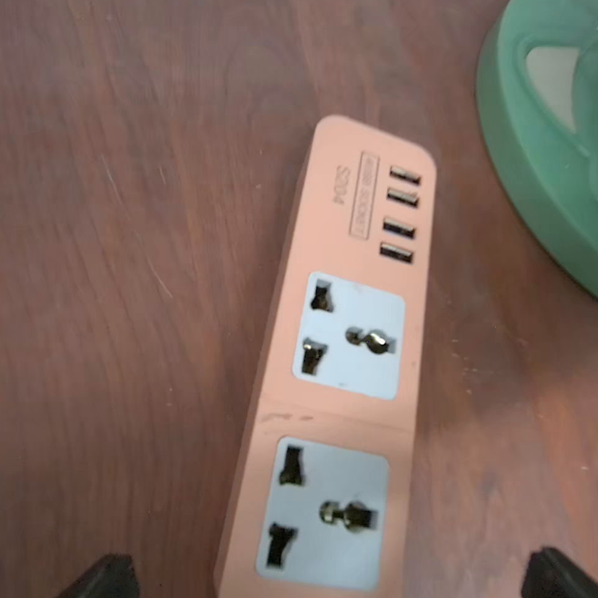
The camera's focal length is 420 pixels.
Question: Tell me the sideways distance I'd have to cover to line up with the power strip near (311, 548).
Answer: left: 0.006 metres

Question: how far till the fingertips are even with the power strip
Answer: about 0.009 metres

